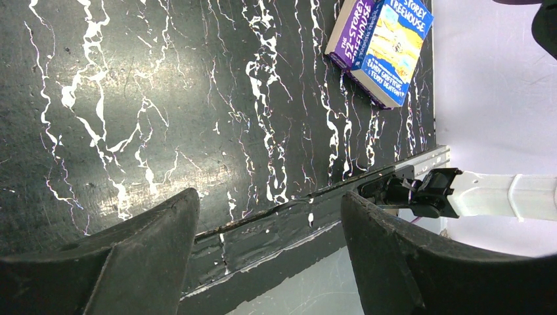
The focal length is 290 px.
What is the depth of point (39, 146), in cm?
26.4
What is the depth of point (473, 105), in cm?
69.9
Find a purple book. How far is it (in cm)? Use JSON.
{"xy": [345, 39], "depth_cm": 46.8}
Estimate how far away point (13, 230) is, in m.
0.259
